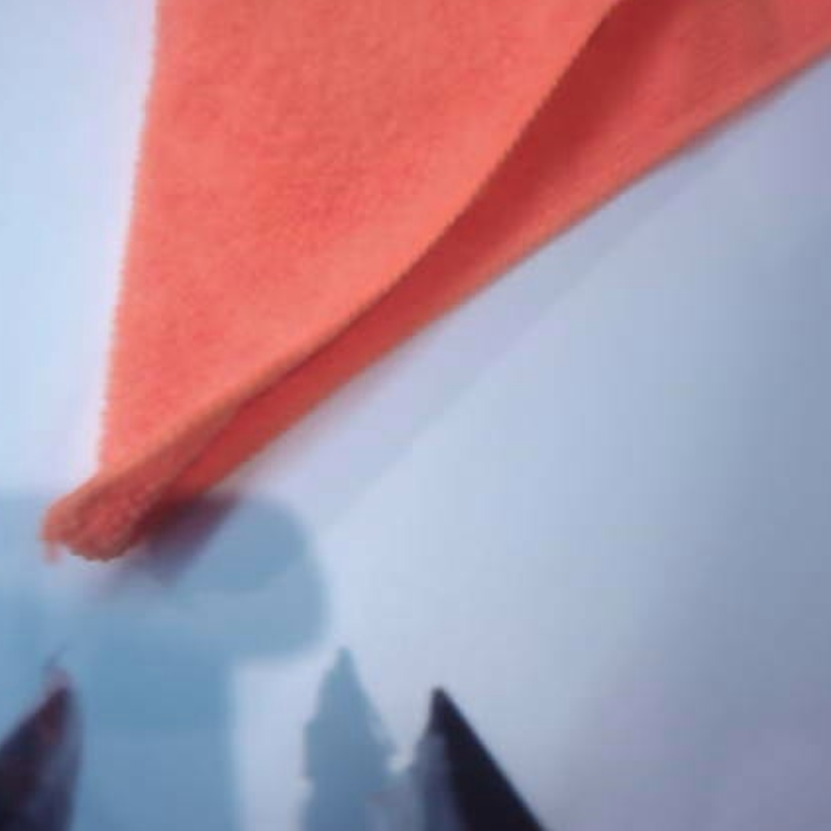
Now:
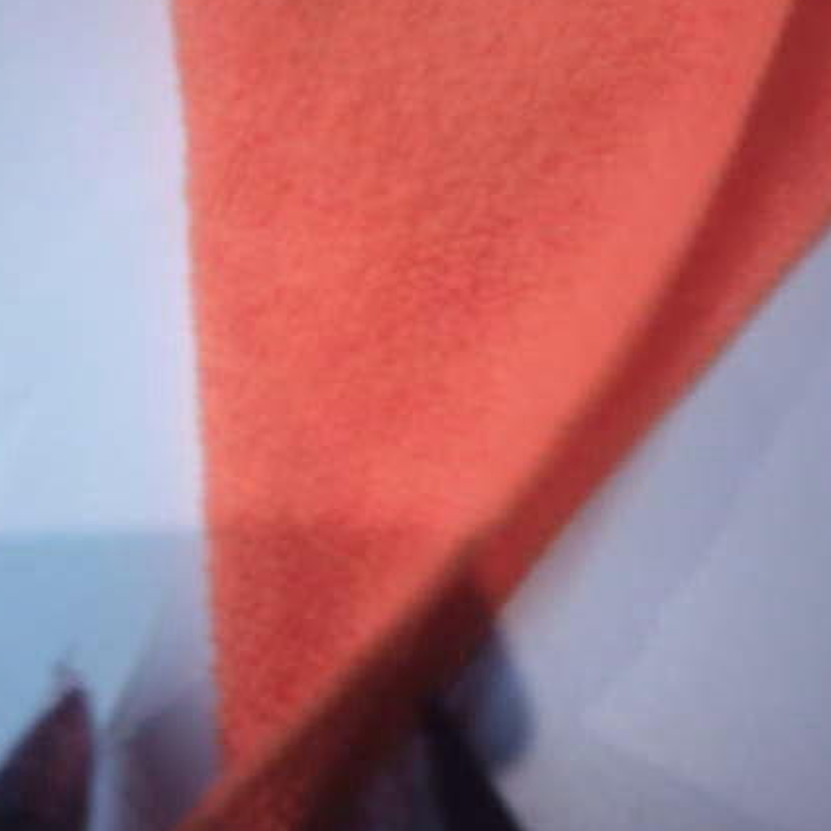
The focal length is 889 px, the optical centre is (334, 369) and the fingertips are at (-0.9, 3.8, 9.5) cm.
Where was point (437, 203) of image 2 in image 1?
[313, 148]
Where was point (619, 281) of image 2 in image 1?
[423, 226]
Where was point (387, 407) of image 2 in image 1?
[253, 278]
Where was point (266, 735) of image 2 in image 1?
[131, 453]
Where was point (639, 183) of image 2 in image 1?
[452, 164]
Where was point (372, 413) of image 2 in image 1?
[242, 279]
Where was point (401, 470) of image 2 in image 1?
[254, 319]
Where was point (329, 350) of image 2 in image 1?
[222, 233]
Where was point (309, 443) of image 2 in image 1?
[197, 289]
